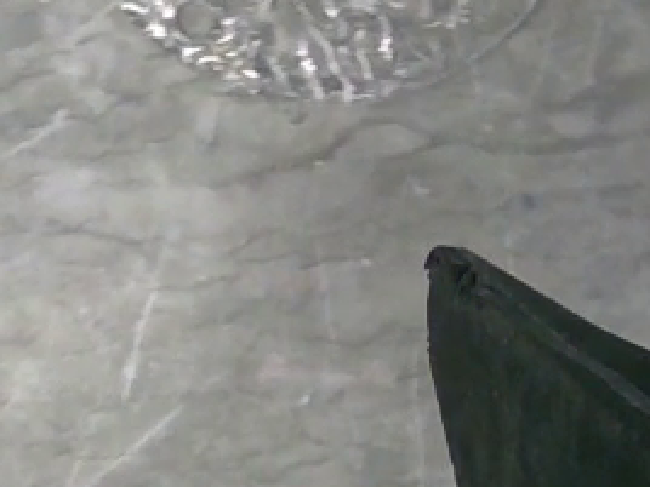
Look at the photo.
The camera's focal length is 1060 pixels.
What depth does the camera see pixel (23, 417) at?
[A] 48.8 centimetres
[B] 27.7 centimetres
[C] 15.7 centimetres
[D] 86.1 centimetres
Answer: [B] 27.7 centimetres
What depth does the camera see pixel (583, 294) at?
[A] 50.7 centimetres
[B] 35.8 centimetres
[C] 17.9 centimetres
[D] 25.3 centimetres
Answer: [D] 25.3 centimetres
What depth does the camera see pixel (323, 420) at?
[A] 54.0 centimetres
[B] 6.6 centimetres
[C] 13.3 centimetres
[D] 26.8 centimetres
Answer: [D] 26.8 centimetres
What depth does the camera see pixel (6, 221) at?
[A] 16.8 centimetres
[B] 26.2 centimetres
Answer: [B] 26.2 centimetres
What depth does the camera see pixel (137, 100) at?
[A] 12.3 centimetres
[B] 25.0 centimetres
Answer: [B] 25.0 centimetres
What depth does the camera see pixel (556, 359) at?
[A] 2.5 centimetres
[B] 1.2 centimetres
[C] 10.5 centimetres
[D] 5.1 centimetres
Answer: [C] 10.5 centimetres
